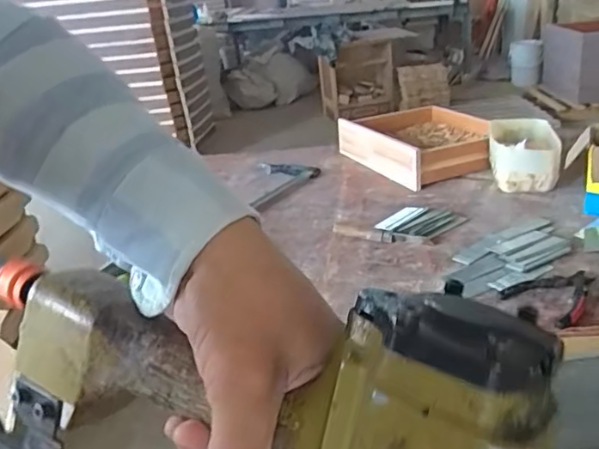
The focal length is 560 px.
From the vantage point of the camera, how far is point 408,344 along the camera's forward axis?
18.9 cm

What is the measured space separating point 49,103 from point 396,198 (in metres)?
1.017

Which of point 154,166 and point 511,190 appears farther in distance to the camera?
point 511,190

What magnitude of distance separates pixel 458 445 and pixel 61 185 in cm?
22.6

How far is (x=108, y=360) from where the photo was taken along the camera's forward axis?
28.9 cm

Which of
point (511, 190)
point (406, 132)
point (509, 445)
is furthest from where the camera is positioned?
point (406, 132)

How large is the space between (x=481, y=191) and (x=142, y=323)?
1.051m

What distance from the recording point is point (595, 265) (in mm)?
873

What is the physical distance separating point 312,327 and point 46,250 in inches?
92.06

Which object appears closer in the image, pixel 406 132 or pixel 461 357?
pixel 461 357

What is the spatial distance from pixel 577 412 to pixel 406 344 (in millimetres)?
1612

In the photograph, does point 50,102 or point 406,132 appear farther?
point 406,132

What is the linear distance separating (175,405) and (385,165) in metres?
1.151

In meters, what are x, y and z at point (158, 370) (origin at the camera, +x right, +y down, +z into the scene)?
(-0.067, 0.069, 0.276)

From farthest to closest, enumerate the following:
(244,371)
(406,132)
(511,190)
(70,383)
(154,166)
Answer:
(406,132), (511,190), (70,383), (154,166), (244,371)

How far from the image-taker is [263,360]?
0.231 metres

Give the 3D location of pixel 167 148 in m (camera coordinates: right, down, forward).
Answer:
(-0.065, -0.038, 0.282)

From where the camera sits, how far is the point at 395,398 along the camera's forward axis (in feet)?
0.622

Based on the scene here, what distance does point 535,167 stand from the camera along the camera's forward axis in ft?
3.626

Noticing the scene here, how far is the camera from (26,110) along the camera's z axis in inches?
11.10

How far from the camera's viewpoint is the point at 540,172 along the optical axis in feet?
3.638

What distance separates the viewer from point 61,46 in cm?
30.4

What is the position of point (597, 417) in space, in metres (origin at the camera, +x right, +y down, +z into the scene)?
(0.826, 0.535, 1.524)
